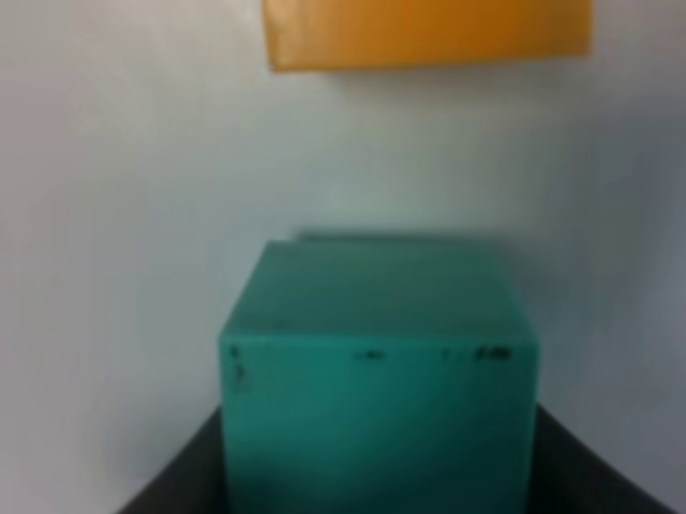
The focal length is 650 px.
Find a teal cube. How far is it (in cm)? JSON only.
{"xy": [376, 363], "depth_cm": 9.2}
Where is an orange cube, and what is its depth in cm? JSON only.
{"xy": [430, 32], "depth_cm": 9.0}
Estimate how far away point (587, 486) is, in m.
0.10
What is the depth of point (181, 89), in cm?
11.7
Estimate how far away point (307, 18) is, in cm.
8.9
